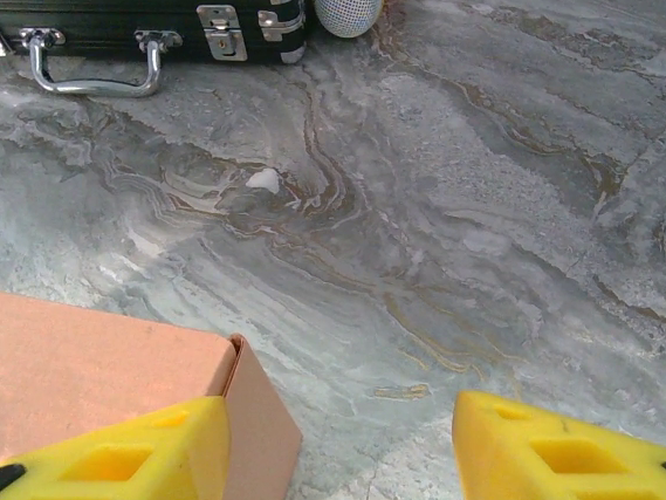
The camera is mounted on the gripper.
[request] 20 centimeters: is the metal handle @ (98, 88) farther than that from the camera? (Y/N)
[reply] Y
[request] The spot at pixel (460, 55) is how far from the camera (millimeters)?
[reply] That's 330 millimeters.
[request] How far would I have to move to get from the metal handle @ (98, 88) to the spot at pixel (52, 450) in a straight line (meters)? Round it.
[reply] It comes to 0.33 meters.
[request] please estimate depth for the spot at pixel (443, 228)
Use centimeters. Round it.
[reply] That's 25 centimeters.
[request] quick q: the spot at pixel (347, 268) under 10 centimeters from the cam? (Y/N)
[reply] N
